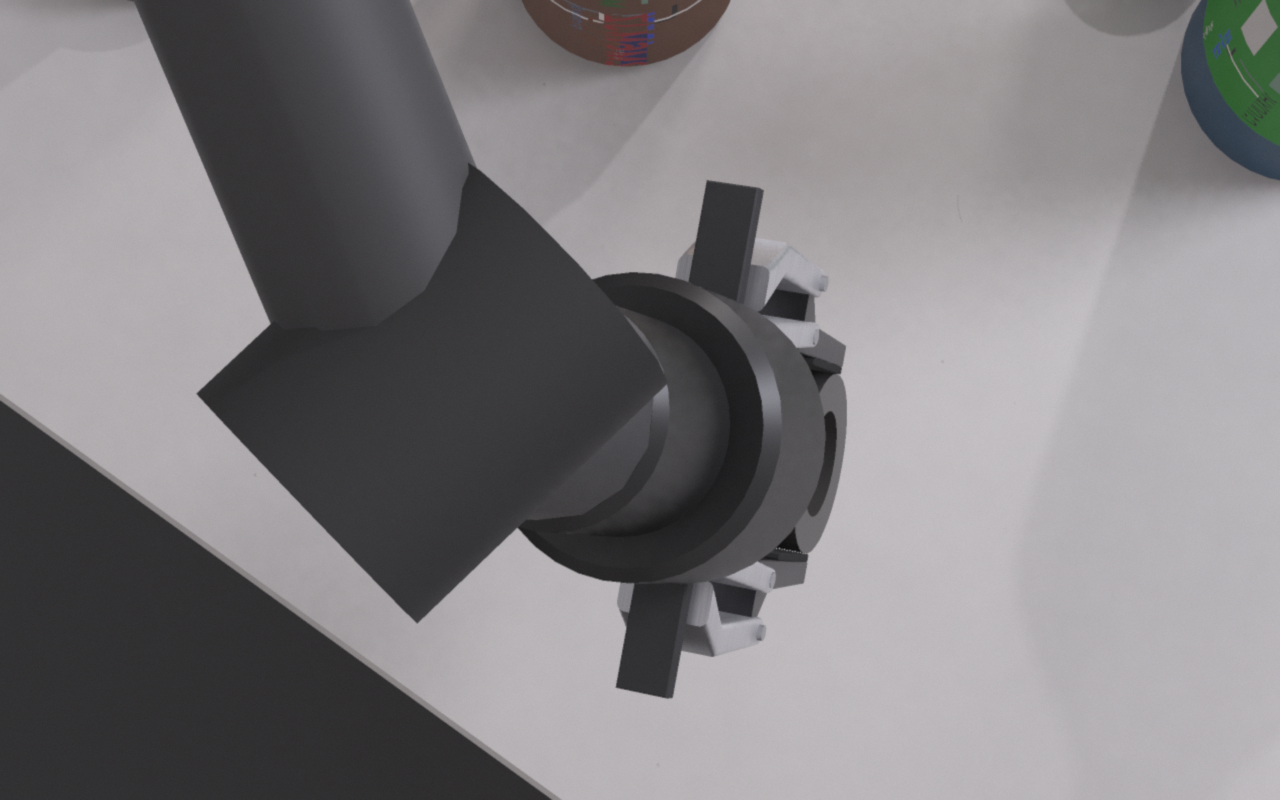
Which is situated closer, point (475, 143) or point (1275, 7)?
point (1275, 7)

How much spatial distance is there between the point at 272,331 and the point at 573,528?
10.6cm

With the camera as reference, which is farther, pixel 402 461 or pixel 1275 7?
pixel 1275 7

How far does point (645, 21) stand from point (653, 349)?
0.363 metres

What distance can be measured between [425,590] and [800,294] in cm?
26.4

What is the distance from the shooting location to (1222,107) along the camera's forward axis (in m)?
0.951

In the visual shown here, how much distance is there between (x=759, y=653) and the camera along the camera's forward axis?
954 mm

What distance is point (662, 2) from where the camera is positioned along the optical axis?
2.982 feet

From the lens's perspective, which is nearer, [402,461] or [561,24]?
[402,461]

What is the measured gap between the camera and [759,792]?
94.7 cm

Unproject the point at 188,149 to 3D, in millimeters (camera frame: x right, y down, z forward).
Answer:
(-166, -92, 981)

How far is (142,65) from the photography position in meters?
0.986

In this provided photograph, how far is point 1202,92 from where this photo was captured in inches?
37.93

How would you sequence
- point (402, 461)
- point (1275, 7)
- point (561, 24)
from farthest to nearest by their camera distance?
point (561, 24)
point (1275, 7)
point (402, 461)

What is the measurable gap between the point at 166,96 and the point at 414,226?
20.33 inches

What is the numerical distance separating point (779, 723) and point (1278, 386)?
0.218m

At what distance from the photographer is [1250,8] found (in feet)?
2.889

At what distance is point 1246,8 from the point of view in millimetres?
885

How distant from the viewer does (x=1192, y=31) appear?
971mm

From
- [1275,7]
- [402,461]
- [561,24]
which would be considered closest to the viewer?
[402,461]

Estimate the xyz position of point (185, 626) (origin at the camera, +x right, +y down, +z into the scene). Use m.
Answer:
(-0.315, 0.157, 1.852)

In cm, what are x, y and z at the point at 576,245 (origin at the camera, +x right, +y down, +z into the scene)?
(-2.3, -5.6, 97.6)

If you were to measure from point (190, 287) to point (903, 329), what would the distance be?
260mm
